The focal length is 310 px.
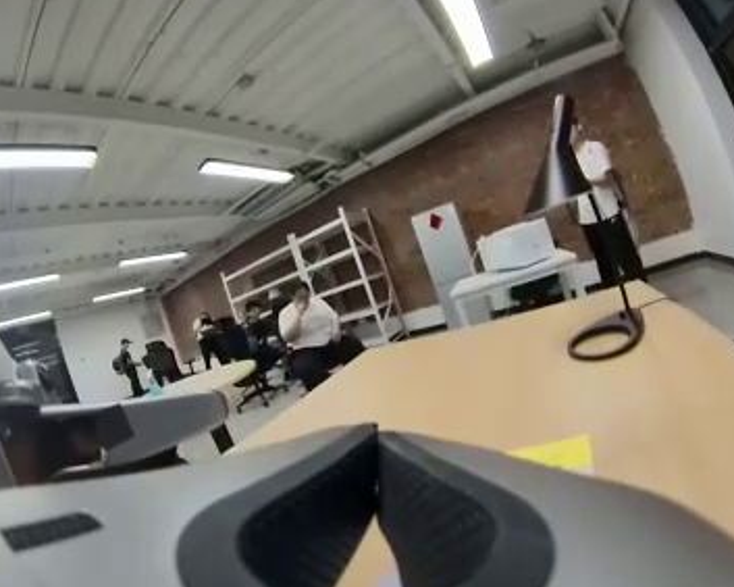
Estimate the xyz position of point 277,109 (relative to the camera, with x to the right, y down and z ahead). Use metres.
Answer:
(-0.890, -1.796, 2.711)

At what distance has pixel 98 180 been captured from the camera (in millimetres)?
2550

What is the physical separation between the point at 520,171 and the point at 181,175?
4054 millimetres

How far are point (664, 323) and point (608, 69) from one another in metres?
3.87

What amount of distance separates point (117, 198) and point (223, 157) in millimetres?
1435

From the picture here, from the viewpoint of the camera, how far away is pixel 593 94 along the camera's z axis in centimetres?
263.4

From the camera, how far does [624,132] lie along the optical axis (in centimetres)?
257.1

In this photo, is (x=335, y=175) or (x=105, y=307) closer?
(x=335, y=175)

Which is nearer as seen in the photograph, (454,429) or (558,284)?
(454,429)

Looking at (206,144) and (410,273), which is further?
(410,273)

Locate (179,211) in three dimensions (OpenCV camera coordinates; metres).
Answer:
(-2.661, -1.134, 3.964)

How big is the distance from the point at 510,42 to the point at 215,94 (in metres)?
2.90

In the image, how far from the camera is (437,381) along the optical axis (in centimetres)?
70.9

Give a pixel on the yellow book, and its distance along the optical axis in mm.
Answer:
(556,456), 321 mm

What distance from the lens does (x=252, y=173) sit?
309.1 centimetres

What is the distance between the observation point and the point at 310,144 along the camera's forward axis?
3.56 meters

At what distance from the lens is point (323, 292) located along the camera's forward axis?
193.26 inches

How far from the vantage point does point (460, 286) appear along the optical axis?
2.15m
